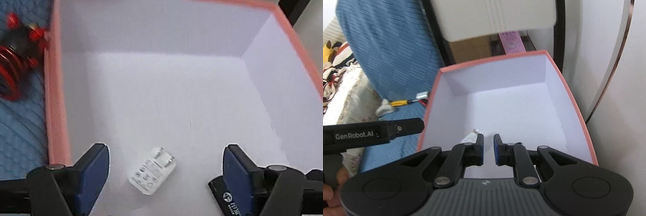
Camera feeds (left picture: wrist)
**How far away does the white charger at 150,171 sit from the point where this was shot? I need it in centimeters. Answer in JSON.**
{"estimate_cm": 31.2}

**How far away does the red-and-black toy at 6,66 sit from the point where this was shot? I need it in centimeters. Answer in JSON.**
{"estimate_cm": 33.0}

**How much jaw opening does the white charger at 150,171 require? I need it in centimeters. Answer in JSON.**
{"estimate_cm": 2.7}

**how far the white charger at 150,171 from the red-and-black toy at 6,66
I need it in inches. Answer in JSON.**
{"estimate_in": 7.3}

